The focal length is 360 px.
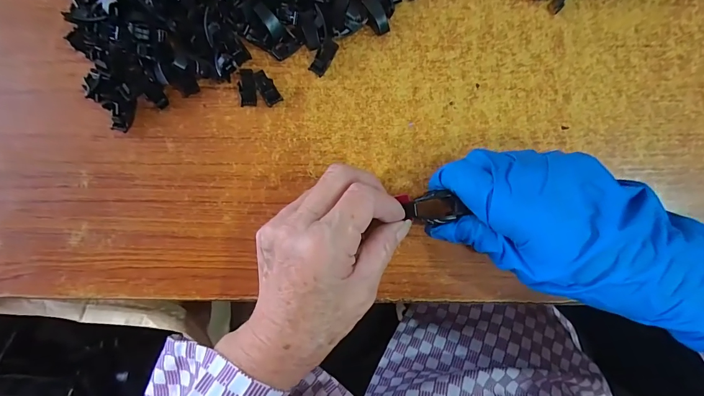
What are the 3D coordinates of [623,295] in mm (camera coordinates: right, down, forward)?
(143, 51, 187)

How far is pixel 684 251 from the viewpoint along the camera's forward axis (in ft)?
0.597

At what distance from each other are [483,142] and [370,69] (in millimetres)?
101

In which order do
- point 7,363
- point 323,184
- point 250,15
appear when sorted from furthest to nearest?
point 7,363
point 250,15
point 323,184

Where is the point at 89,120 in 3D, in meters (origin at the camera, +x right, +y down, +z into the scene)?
(-0.195, -0.057, 0.264)

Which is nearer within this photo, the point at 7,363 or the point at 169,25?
the point at 169,25

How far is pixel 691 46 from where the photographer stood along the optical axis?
26.5cm

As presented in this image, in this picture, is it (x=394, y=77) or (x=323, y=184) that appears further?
(x=394, y=77)

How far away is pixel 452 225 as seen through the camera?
22.6 cm

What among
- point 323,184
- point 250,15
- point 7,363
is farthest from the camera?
point 7,363

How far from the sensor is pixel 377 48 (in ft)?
0.885

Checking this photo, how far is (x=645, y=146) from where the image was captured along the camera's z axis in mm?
262

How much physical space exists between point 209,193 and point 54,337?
208 mm

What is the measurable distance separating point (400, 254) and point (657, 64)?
0.783ft

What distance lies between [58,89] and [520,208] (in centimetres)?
32.9

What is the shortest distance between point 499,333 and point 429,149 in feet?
0.648

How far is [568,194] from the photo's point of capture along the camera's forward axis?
0.196 meters

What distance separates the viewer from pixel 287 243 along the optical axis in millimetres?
198

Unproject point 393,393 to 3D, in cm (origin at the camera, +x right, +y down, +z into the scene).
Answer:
(3.4, 15.9, 29.0)

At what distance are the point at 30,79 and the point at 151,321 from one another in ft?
0.655

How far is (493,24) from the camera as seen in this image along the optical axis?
27.0 cm

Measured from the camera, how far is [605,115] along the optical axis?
0.866ft

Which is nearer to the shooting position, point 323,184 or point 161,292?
point 323,184
